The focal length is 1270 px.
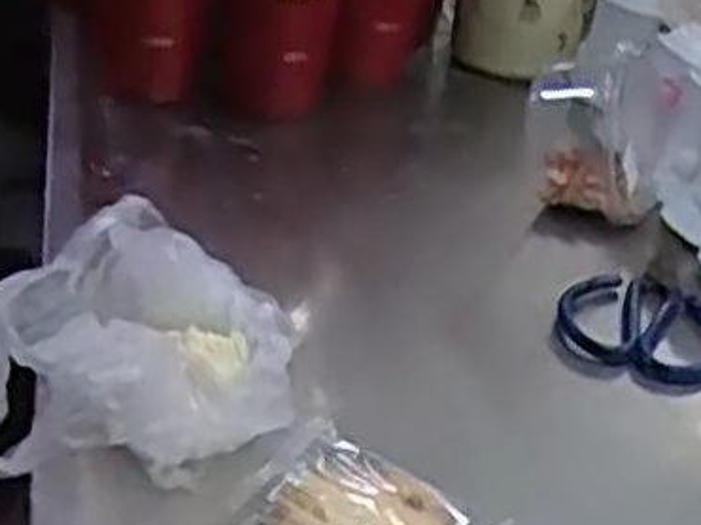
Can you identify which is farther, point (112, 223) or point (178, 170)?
point (178, 170)

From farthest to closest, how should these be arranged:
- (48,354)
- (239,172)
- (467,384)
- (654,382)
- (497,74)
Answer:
(497,74), (239,172), (467,384), (654,382), (48,354)

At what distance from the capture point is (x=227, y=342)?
0.628 m

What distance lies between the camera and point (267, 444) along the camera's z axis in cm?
60.4

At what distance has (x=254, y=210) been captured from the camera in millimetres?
893

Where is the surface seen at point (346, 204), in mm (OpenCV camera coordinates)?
(-3, -41, 906)

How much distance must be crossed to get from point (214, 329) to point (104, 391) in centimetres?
10.0

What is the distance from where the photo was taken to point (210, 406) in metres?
0.582

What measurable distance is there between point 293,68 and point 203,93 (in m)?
0.068

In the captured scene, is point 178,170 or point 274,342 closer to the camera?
point 274,342

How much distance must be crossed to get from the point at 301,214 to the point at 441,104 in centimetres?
26.2

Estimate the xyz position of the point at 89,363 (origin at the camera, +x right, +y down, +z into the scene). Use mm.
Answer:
(-112, 44, 544)

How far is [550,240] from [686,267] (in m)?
0.087

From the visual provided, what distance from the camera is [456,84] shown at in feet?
3.618

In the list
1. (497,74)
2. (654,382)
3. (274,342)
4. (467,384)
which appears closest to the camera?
(274,342)

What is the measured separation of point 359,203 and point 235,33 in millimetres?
148

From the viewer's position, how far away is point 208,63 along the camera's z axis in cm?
90.5

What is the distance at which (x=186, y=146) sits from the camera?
3.003 ft

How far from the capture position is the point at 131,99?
3.219 feet

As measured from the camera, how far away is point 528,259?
0.835 meters

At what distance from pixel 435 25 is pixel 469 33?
86mm

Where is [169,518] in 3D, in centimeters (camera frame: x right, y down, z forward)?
(-8.3, 11.7, 58.1)

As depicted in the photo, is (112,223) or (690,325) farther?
(690,325)
